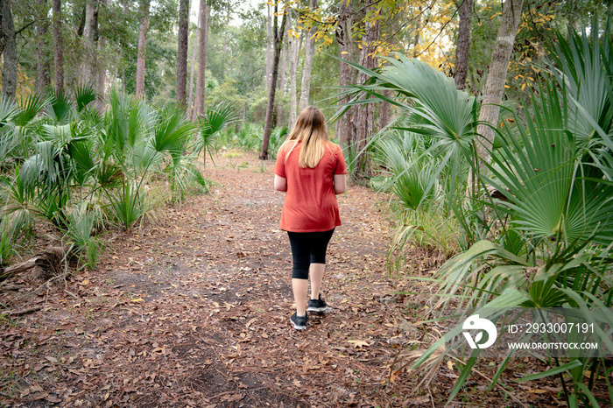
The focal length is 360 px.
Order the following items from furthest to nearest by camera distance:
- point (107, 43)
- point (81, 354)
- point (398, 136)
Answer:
point (107, 43), point (398, 136), point (81, 354)

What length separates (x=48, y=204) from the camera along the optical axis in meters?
4.29

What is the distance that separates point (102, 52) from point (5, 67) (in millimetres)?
5971

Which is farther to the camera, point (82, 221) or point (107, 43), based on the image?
point (107, 43)

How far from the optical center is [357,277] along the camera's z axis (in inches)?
172

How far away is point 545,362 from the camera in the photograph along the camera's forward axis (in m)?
2.57

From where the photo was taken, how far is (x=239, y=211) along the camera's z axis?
7328mm

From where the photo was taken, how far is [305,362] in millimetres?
2793

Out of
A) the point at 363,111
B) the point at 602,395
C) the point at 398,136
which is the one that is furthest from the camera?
the point at 363,111

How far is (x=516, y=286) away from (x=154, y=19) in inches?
670

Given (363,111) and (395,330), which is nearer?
(395,330)

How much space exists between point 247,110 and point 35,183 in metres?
37.0

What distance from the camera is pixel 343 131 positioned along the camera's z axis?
1109 cm

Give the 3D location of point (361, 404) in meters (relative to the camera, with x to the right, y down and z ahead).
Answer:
(0.35, 1.27, 2.30)

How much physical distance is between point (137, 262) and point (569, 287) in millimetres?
4312

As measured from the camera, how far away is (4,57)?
7121 millimetres

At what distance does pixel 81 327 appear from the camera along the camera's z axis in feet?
10.2

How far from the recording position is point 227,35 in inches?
1858

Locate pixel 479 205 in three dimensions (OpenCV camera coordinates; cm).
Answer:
(124, 1, 261)

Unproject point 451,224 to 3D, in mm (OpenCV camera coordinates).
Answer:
(1637, 232, 4121)

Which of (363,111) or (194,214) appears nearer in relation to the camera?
(194,214)

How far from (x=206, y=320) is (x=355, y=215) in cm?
419

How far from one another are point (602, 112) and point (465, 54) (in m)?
6.41
